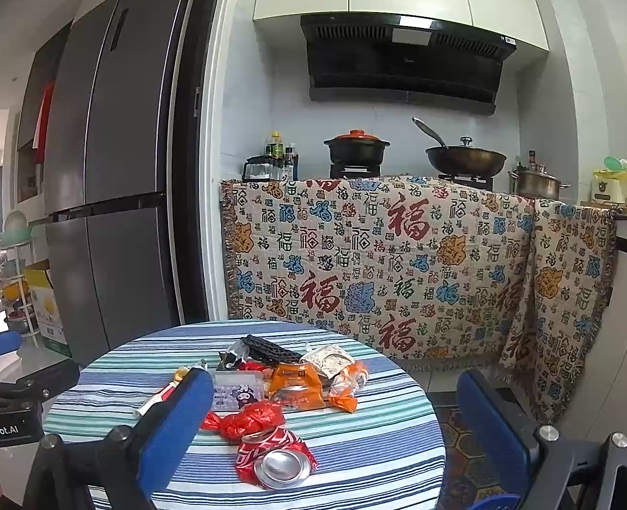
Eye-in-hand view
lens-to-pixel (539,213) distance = 678 mm
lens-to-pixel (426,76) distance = 1051 mm
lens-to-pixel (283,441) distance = 298 mm
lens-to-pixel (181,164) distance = 786 mm
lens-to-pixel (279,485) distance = 253 mm
